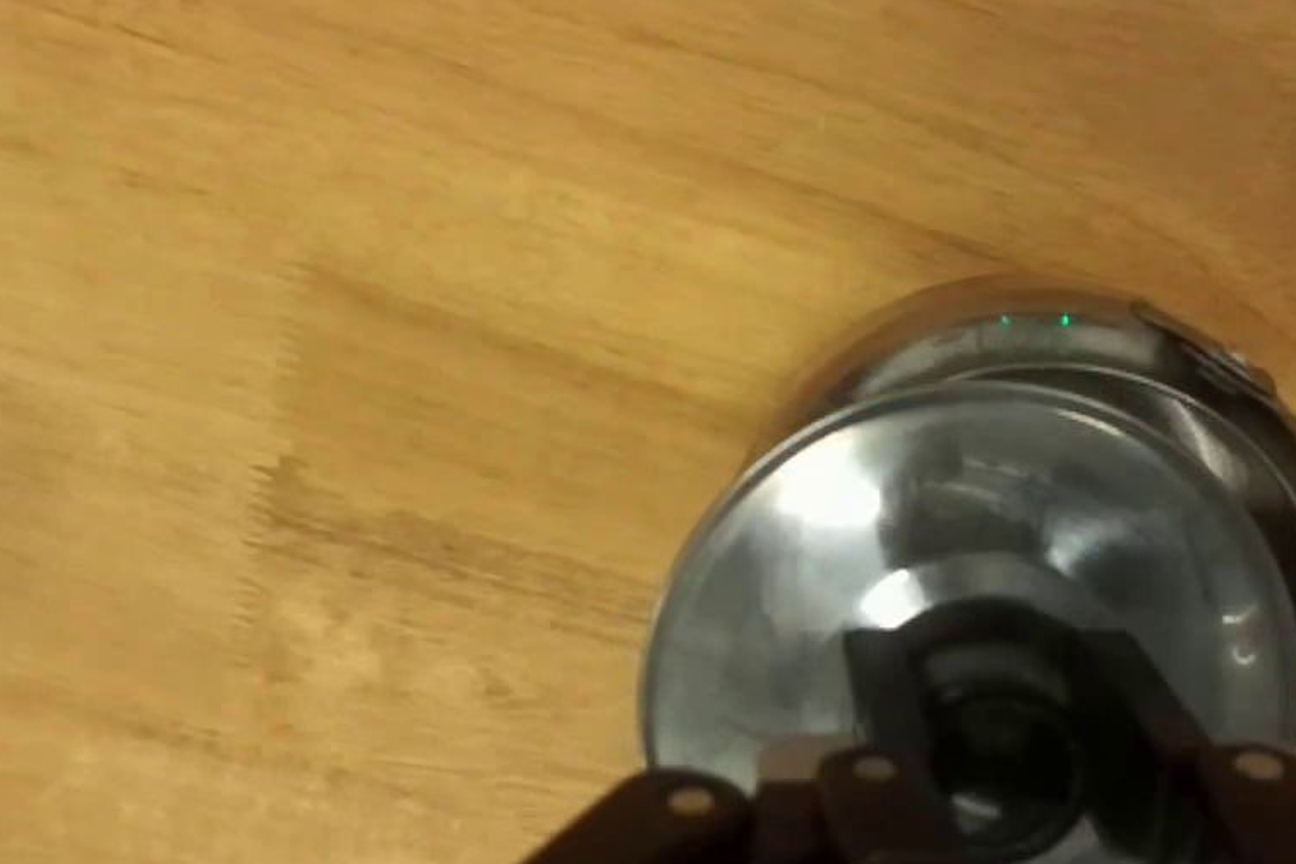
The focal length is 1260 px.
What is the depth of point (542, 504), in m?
0.292
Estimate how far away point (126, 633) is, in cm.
31.5
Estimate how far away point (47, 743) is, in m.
0.328
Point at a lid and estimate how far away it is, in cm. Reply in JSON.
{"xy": [979, 489], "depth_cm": 17.3}
